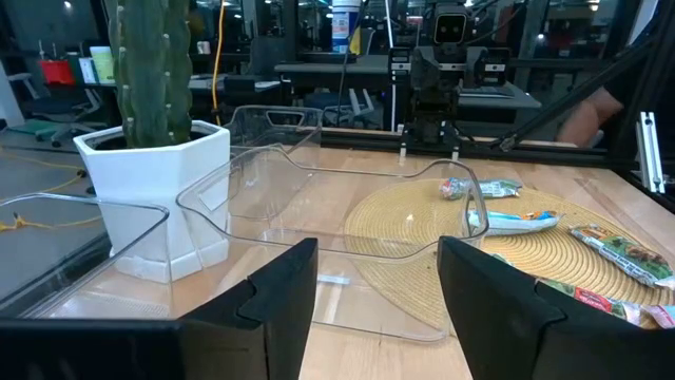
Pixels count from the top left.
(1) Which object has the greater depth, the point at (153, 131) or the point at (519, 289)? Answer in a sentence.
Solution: Looking at the point at (153, 131) and the point at (519, 289), the one further back is the point at (153, 131).
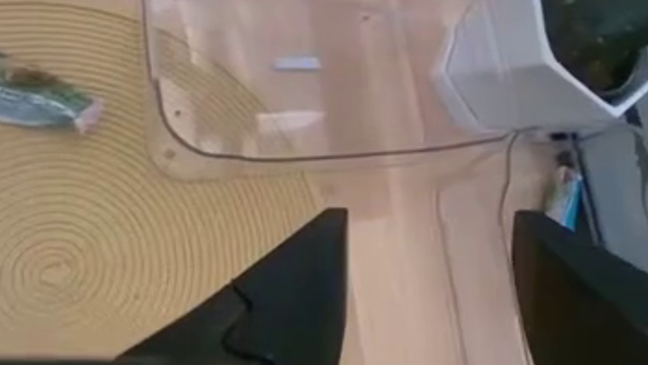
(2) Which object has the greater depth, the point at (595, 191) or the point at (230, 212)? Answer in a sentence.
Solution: Looking at the point at (595, 191) and the point at (230, 212), the one further back is the point at (595, 191).
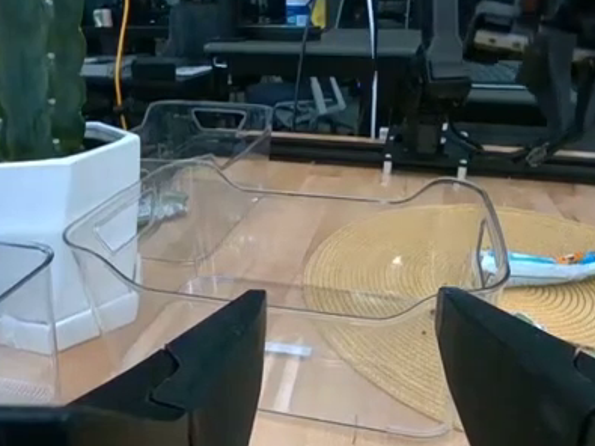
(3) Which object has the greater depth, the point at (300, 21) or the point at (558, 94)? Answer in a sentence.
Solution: Looking at the point at (300, 21) and the point at (558, 94), the one further back is the point at (300, 21).
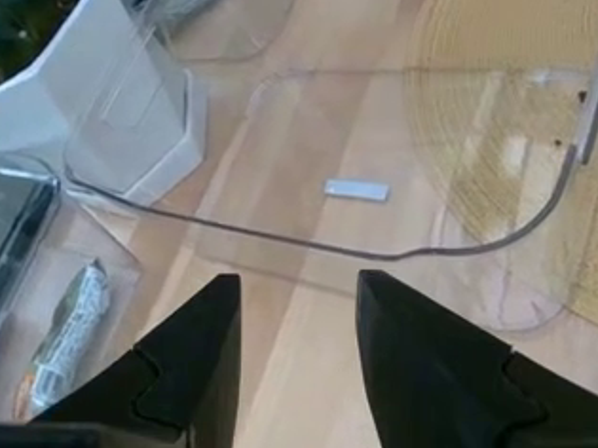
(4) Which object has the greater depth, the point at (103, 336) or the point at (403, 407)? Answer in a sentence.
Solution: Looking at the point at (103, 336) and the point at (403, 407), the one further back is the point at (103, 336).
